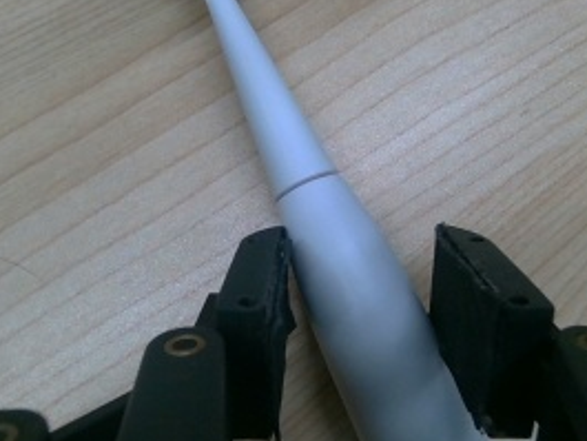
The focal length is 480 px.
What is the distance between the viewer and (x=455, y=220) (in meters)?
0.12

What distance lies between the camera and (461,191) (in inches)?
4.85

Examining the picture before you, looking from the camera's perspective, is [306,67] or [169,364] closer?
[169,364]

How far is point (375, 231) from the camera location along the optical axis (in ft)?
0.30

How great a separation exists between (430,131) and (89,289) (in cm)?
9.5

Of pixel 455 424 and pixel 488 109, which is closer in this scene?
pixel 455 424

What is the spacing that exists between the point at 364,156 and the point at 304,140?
3.4 cm

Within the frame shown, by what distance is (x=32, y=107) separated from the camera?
128mm

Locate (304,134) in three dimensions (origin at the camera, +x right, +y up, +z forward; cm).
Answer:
(0.2, 1.7, 9.6)

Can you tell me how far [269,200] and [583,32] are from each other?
99 millimetres

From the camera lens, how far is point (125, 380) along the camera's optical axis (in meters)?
0.12

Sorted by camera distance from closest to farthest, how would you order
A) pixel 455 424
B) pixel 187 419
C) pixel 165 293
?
1. pixel 187 419
2. pixel 455 424
3. pixel 165 293

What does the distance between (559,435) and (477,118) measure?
3.36 inches

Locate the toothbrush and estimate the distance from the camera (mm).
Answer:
[344,262], 87 mm

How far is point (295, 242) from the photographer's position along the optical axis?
9.3cm

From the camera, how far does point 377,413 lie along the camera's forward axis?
0.271ft

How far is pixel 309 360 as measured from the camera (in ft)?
0.38

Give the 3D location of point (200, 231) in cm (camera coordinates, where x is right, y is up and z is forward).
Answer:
(-2.3, -0.3, 12.1)
